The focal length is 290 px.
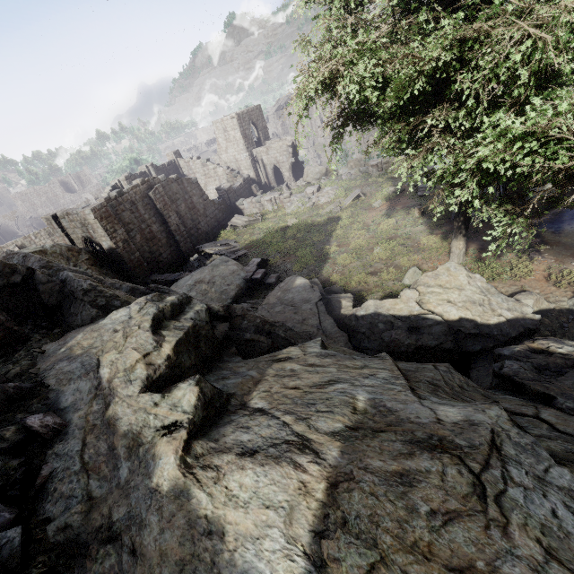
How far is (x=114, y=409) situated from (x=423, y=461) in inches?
149

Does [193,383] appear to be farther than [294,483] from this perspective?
Yes

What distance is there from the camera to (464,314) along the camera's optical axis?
8500 mm

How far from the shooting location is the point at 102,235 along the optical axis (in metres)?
19.8

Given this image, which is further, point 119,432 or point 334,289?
point 334,289

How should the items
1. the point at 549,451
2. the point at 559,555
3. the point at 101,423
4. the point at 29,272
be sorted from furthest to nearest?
the point at 29,272 → the point at 101,423 → the point at 549,451 → the point at 559,555

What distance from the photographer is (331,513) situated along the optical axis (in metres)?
2.21

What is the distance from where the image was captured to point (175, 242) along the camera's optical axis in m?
25.2

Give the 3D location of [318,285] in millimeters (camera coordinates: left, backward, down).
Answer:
(-1538, -13859, -65)

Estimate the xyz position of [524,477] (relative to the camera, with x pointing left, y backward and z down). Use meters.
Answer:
(-1.86, -2.25, 1.49)

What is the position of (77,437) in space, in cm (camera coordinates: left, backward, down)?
(264, -362, 189)

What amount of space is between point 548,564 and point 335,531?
52.1 inches

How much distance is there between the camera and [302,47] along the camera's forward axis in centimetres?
978

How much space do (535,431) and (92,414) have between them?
5.33m

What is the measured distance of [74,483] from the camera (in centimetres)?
313

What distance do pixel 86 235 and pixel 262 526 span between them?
2427 centimetres

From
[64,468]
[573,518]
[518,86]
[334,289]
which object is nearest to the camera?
[573,518]

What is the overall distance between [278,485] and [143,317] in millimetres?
4285

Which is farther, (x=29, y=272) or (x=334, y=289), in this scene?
(x=334, y=289)

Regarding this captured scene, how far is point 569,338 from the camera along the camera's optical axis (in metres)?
8.52

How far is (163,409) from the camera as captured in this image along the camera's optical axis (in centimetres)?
358

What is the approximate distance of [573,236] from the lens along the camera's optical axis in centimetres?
1185

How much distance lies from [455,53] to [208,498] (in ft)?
26.7
